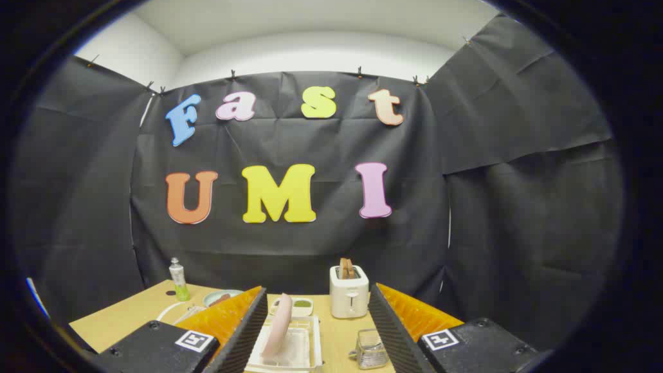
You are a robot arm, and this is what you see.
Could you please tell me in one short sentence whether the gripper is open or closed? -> The gripper is open.
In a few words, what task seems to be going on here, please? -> Preparing food, perhaps breakfast
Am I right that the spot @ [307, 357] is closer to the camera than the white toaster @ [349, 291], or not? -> yep
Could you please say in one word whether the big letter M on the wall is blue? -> Yellow
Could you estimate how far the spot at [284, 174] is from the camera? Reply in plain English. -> Maybe 97 centimeters.
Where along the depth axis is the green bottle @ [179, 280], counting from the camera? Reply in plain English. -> Close to 55 centimeters.
